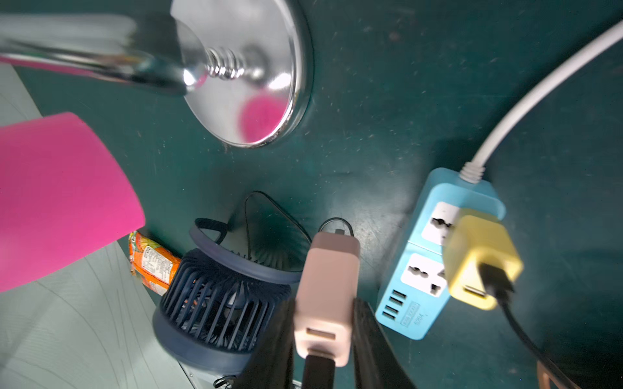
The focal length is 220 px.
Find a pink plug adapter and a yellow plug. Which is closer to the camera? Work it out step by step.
Pink plug adapter: at (327, 287), depth ≈ 9.5 cm
Yellow plug: at (479, 242), depth ≈ 12.5 cm
Depths: 9.5 < 12.5
Closer: pink plug adapter
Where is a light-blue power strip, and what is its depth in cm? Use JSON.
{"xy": [414, 295], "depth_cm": 20.0}
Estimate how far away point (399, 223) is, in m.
0.213
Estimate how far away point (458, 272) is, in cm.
13.2
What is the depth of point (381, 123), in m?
0.187
